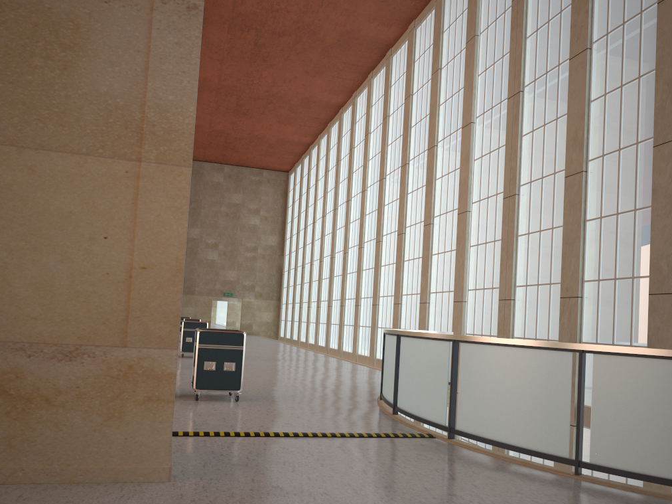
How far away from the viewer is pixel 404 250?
29116 mm

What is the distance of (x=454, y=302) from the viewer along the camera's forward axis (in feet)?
75.8

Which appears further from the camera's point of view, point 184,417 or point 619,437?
point 184,417

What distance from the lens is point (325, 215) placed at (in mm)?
45438

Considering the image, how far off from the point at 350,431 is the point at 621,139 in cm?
1077

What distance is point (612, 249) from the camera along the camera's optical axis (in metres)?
15.2

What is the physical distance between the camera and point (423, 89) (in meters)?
28.8

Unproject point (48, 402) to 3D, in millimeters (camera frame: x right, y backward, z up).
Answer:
(-3036, -6114, -1583)

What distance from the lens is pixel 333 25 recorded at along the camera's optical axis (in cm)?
3161

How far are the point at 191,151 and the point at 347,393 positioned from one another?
1006 cm

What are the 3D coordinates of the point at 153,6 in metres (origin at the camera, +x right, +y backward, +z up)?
(-2.07, -6.86, 2.77)

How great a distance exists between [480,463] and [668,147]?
9525 mm

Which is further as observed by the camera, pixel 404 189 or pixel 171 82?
pixel 404 189

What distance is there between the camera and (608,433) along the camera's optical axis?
747 cm

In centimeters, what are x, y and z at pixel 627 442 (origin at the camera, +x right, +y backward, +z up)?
(369, -731, -241)

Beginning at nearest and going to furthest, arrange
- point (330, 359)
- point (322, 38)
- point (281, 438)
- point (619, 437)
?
point (619, 437) → point (281, 438) → point (330, 359) → point (322, 38)

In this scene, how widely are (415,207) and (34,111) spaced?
908 inches

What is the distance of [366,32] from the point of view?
3206 cm

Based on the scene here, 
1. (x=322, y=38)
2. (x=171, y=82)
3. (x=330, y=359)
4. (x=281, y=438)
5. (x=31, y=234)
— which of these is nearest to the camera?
(x=31, y=234)

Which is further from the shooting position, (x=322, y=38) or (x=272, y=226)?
(x=272, y=226)

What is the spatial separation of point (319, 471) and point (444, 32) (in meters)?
24.1

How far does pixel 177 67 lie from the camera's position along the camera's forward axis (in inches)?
269

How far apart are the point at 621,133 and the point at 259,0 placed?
20.3m
